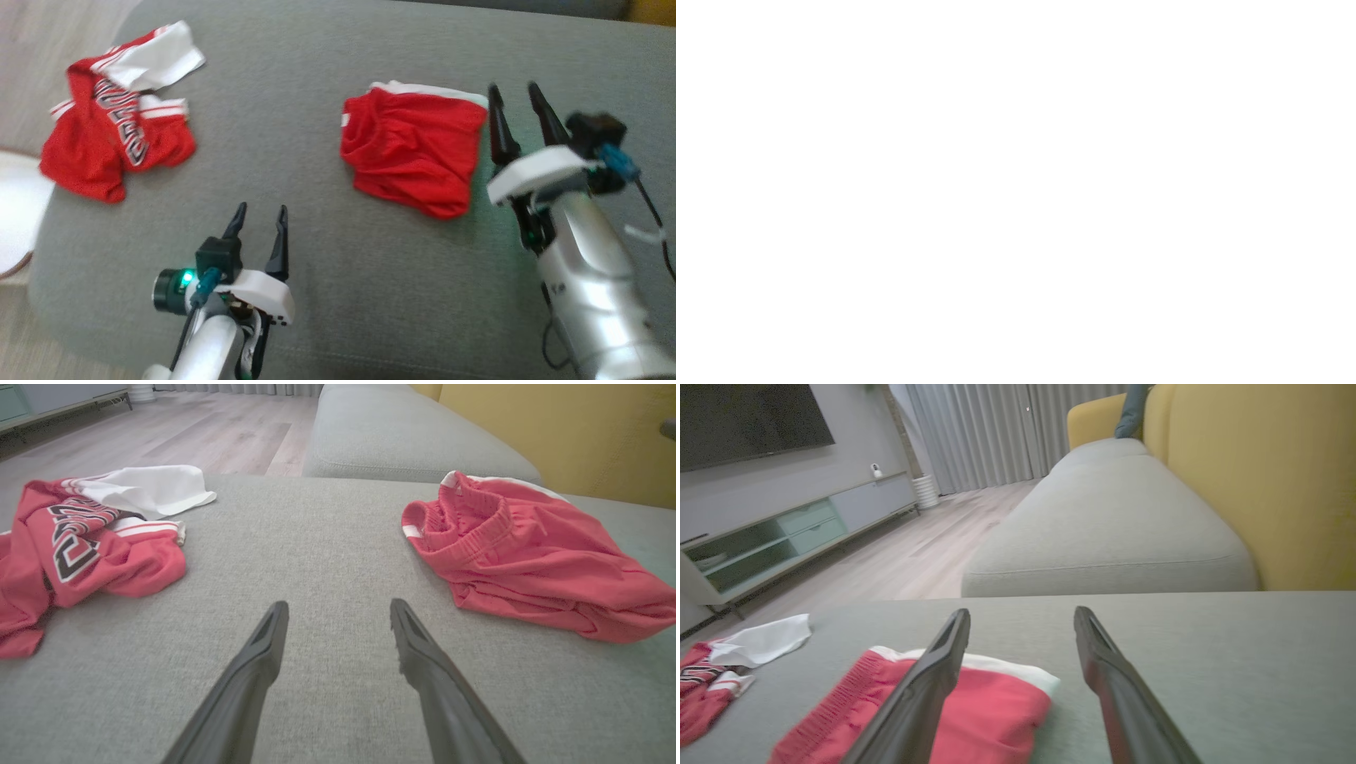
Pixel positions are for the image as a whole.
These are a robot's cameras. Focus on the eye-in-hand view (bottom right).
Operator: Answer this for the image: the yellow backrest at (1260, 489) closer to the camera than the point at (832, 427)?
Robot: yep
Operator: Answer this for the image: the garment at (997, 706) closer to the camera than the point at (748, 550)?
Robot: yep
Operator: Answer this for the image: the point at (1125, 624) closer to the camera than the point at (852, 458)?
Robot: yep
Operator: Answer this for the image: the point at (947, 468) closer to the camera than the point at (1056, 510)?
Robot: nope
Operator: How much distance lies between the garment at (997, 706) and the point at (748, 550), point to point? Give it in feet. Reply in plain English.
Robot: The vector from the garment at (997, 706) to the point at (748, 550) has a length of 7.5 feet.
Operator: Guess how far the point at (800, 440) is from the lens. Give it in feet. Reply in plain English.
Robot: The distance from the camera to the point at (800, 440) is 6.7 feet.
